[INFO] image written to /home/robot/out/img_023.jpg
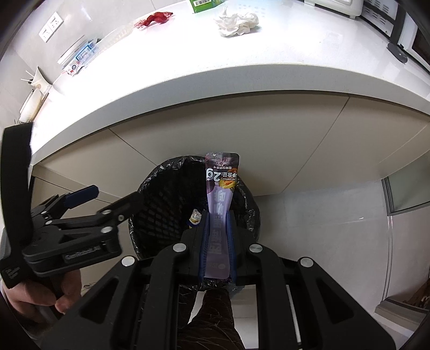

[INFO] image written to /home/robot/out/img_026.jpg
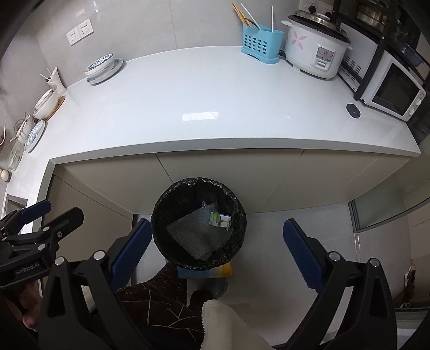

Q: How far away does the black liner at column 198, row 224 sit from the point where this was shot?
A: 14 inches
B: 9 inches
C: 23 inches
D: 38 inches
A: C: 23 inches
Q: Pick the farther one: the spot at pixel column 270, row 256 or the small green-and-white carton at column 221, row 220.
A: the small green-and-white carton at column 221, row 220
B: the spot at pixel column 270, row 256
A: B: the spot at pixel column 270, row 256
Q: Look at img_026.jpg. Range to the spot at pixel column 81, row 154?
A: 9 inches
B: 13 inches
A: B: 13 inches
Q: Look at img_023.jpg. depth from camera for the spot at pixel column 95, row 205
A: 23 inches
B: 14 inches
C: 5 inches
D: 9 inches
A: A: 23 inches
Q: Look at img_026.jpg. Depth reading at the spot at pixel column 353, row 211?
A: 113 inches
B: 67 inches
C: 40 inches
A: C: 40 inches
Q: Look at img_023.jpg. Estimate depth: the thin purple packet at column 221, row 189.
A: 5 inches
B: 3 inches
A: A: 5 inches
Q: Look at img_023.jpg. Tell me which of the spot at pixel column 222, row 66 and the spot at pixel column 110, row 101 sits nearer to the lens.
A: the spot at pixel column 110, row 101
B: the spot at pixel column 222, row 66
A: B: the spot at pixel column 222, row 66
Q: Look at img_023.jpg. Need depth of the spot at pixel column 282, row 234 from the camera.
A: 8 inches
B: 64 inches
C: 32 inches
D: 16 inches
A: C: 32 inches
